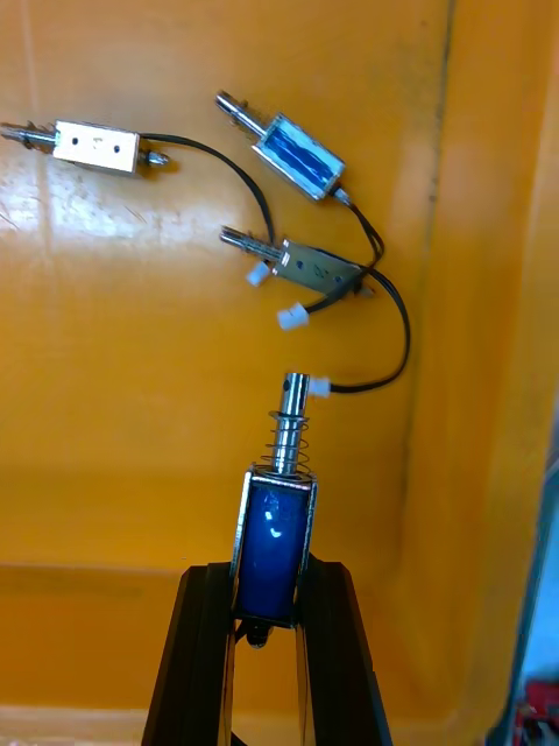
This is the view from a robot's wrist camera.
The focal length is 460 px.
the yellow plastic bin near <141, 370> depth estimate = 7.7 inches
